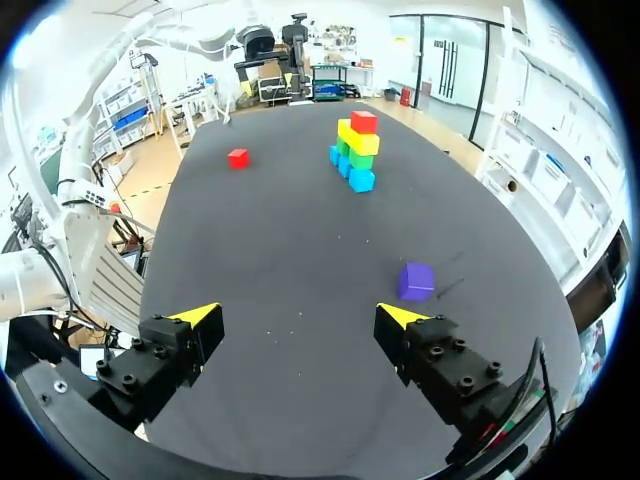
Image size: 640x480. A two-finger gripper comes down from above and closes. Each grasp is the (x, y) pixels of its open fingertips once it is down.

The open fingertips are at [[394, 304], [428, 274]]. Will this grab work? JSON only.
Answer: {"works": true}

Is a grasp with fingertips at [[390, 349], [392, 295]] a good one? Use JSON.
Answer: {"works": false, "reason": "finger_hits_object"}

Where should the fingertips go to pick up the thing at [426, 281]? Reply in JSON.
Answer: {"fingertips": [[379, 288], [441, 289]]}

